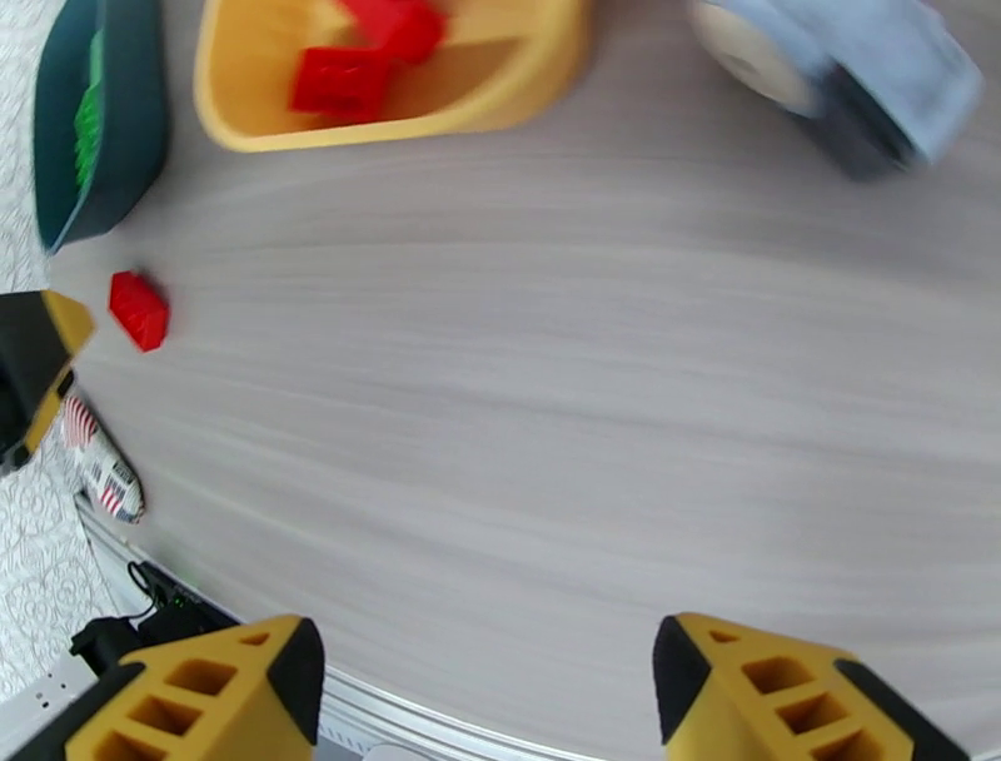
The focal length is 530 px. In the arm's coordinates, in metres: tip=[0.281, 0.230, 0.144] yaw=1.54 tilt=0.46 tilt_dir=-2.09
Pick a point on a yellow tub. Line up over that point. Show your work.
Yellow tub: pixel (477, 69)
Spot straight below the gripper: (635, 429)
Error right in the image ≈ -0.064 m
Error up in the image ≈ 0.146 m
Image right, in the arm's axes = (cos(yaw), sin(yaw)) = (cos(1.54), sin(1.54)) = (0.031, 1.000)
Image up, in the arm's axes = (-sin(yaw), cos(yaw)) = (-1.000, 0.031)
Move = error right × image right + error up × image up = -0.064 × (0.031, 1.000) + 0.146 × (-1.000, 0.031) = (-0.148, -0.059) m
Target = tip + move = (0.281, 0.230) + (-0.148, -0.059) = (0.133, 0.171) m
Distance to move = √((-0.148)² + (-0.059)²) = 0.159 m
Lined up before the move (within 0.02 m)? 0.159 ≥ 0.02, so no
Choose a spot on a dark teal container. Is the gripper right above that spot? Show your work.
Dark teal container: pixel (130, 107)
Spot straight below the gripper: (635, 429)
Error right in the image ≈ -0.286 m
Error up in the image ≈ 0.182 m
Image right, in the arm's axes = (cos(yaw), sin(yaw)) = (cos(1.54), sin(1.54)) = (0.031, 1.000)
Image up, in the arm's axes = (-sin(yaw), cos(yaw)) = (-1.000, 0.031)
Move = error right × image right + error up × image up = -0.286 × (0.031, 1.000) + 0.182 × (-1.000, 0.031) = (-0.191, -0.280) m
Target = tip + move = (0.281, 0.230) + (-0.191, -0.280) = (0.090, -0.050) m
Distance to move = √((-0.191)² + (-0.280)²) = 0.339 m
Lined up (within 0.02 m)? 0.339 ≥ 0.02, so no
